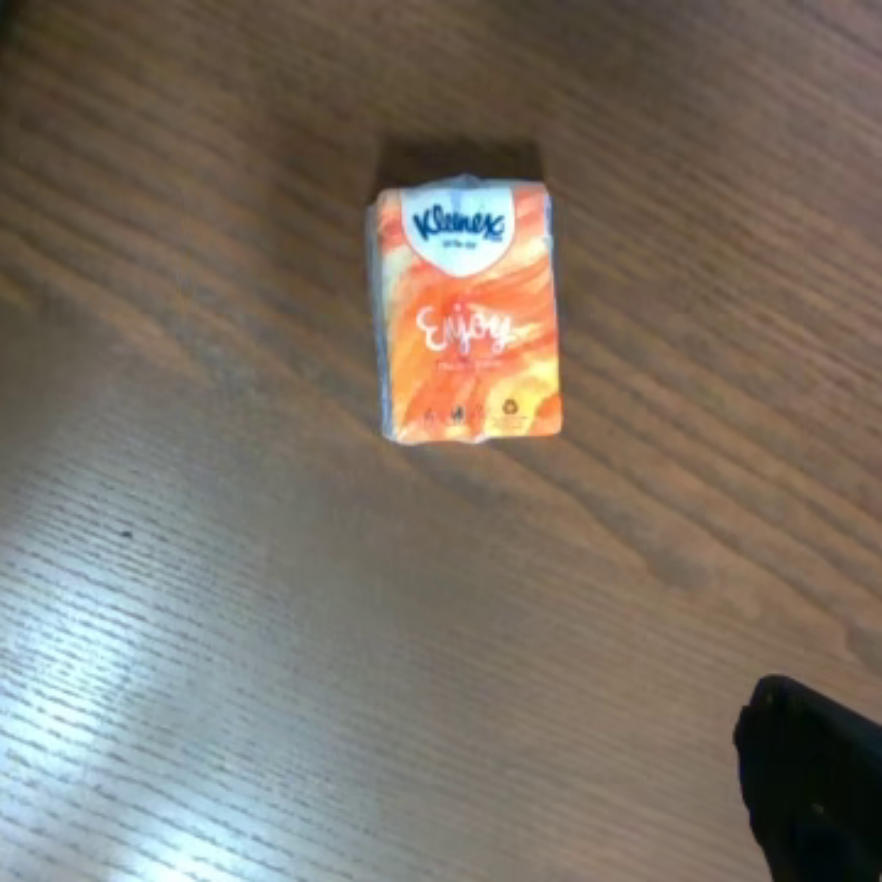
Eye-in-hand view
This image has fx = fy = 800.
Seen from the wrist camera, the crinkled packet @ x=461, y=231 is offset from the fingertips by 1.4 in right.
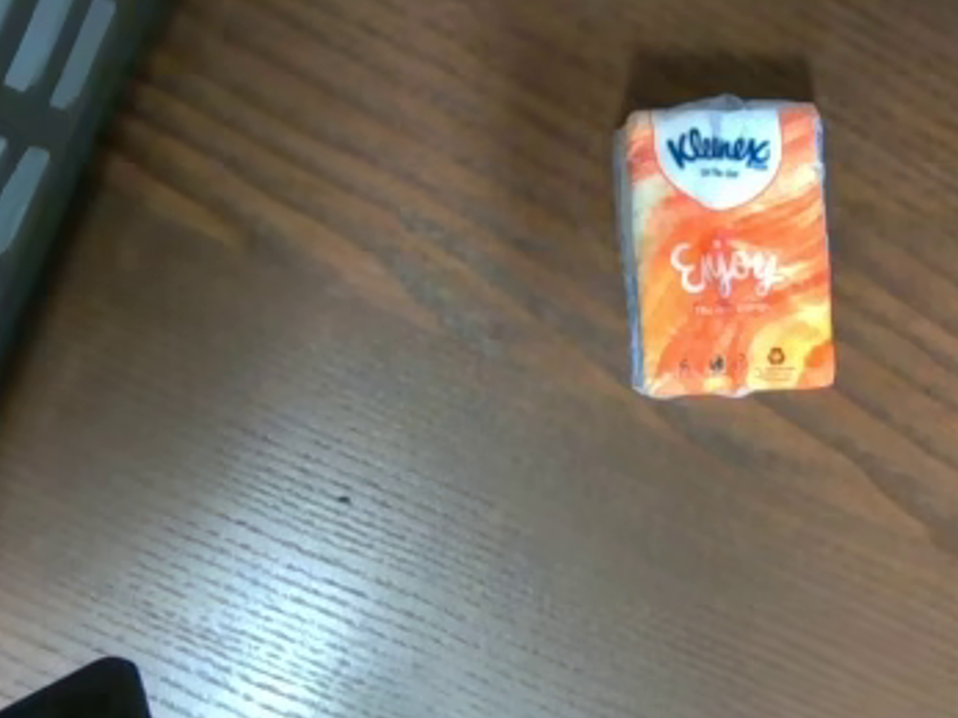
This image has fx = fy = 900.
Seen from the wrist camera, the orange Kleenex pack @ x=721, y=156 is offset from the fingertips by 1.4 in right.
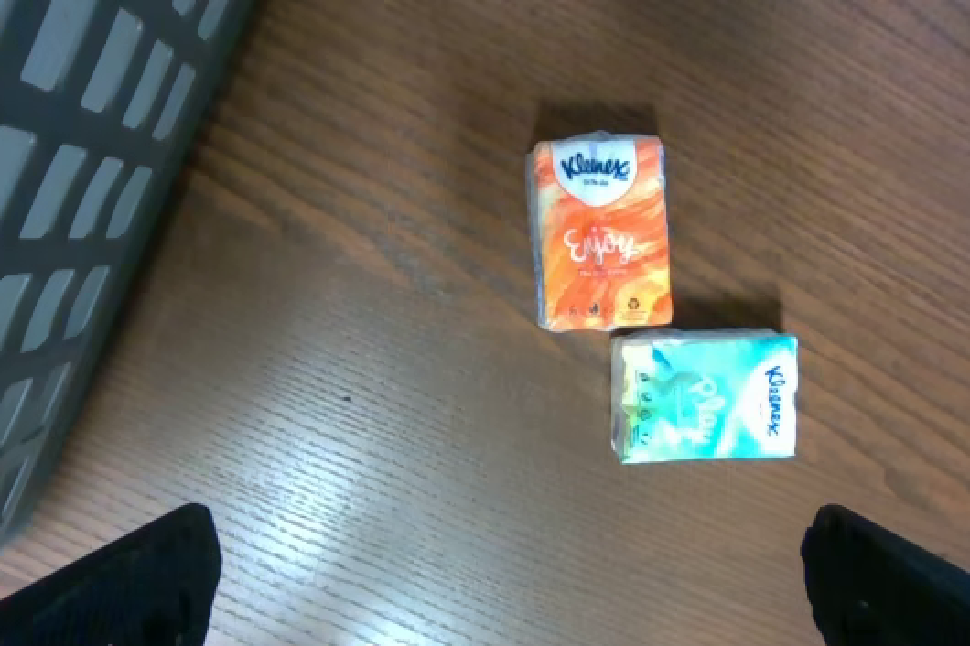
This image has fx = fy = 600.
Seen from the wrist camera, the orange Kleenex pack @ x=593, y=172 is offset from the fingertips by 1.3 in right.
